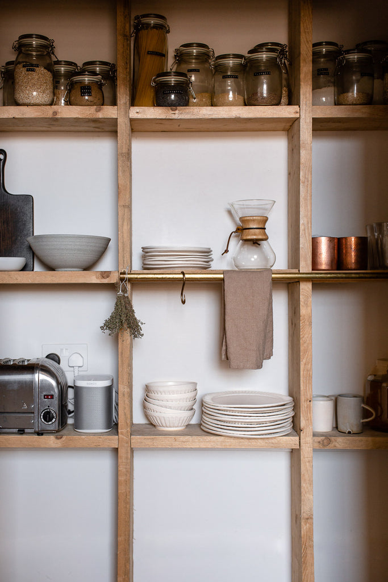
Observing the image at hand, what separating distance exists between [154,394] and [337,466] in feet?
2.60

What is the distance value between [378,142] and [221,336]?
986 millimetres

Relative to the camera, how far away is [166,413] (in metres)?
1.73

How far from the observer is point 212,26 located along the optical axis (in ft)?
6.31

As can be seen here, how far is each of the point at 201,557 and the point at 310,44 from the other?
1949mm

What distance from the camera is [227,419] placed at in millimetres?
1680

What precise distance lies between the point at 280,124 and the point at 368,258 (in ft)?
1.92

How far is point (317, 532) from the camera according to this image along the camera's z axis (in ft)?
6.35

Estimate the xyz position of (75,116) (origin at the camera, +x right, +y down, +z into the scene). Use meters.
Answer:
(-0.41, -0.60, 1.69)

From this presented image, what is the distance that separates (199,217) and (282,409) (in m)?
0.79

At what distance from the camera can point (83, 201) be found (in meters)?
1.94

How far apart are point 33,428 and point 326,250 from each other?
1.19m

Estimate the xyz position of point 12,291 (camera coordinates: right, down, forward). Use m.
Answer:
(-0.72, 0.00, 1.94)

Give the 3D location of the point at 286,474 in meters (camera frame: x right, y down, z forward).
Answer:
(0.36, 0.72, 1.93)

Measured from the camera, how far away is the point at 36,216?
6.38 feet

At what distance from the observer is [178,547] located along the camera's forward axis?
6.36ft

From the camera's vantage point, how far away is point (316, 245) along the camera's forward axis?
173 centimetres

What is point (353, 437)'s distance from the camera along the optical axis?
168cm
